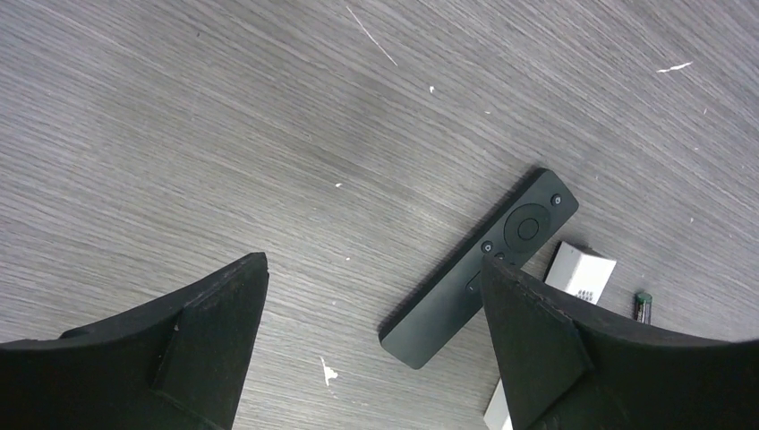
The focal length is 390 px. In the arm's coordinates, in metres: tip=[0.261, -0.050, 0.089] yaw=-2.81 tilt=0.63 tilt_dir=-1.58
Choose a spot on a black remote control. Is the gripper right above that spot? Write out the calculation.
Black remote control: pixel (541, 206)
Going straight down, the gripper lands at: (341, 211)
Error right in the picture ≈ 0.120 m
Error up in the picture ≈ 0.000 m
Picture right, in the arm's axes = (cos(yaw), sin(yaw)) = (cos(-2.81), sin(-2.81)) = (-0.946, -0.326)
Picture up, in the arm's axes = (-sin(yaw), cos(yaw)) = (0.326, -0.946)
Move = error right × picture right + error up × picture up = 0.120 × (-0.946, -0.326) + 0.000 × (0.326, -0.946) = (-0.114, -0.039) m
Goal = tip + move = (0.261, -0.050) + (-0.114, -0.039) = (0.147, -0.089) m
Distance to move = √((-0.114)² + (-0.039)²) = 0.120 m
Lined up (within 0.02 m)? 0.120 ≥ 0.02, so no
